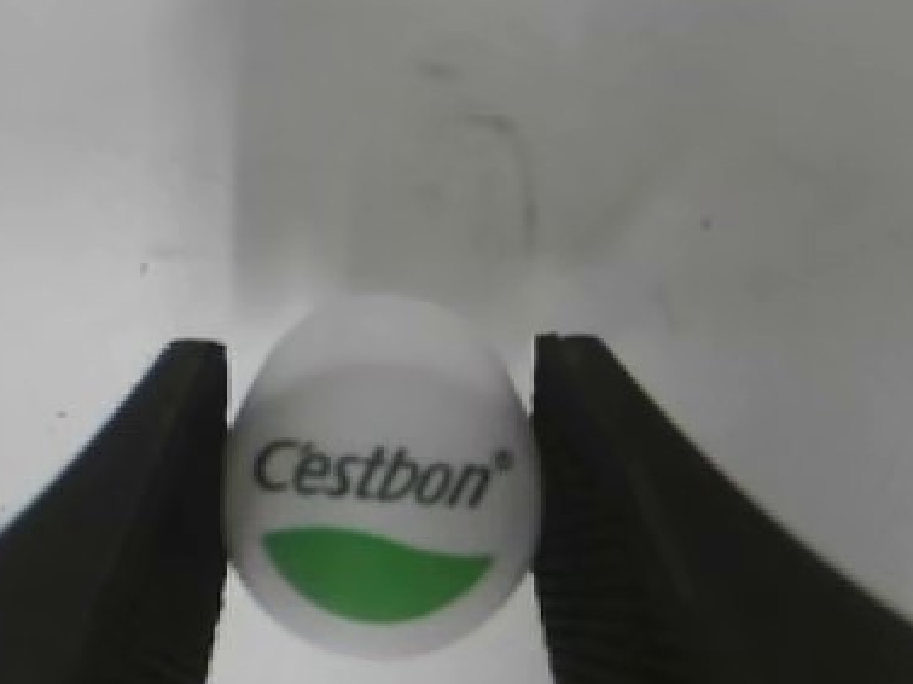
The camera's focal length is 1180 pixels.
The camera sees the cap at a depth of 4 inches.
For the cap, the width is 1 inch.
